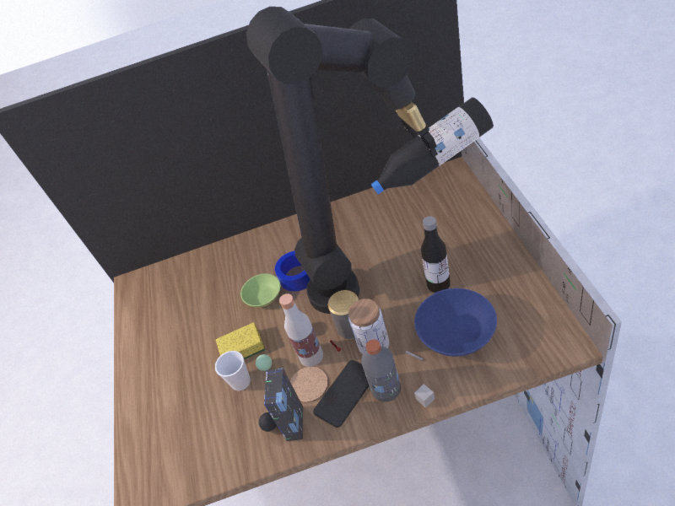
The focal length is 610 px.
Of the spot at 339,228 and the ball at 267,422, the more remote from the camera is the spot at 339,228.
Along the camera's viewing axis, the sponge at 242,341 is 152 cm out.
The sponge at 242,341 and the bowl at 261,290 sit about 19 cm from each other.
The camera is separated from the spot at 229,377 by 141 cm.
